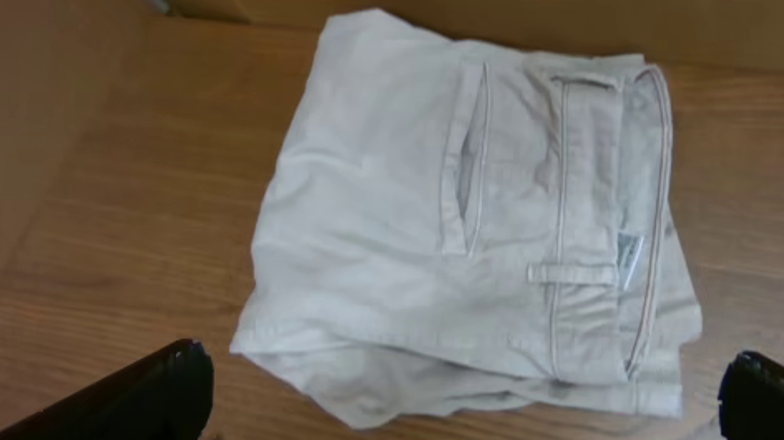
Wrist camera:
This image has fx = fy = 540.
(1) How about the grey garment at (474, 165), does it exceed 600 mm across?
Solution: no
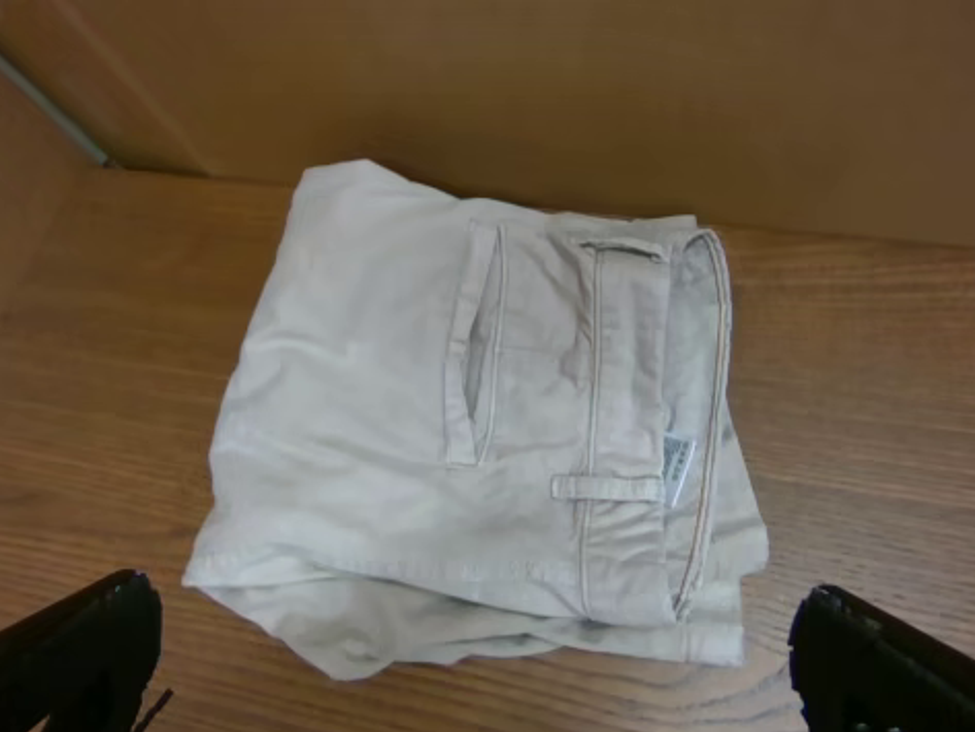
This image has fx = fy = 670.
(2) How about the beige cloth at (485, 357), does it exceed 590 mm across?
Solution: no
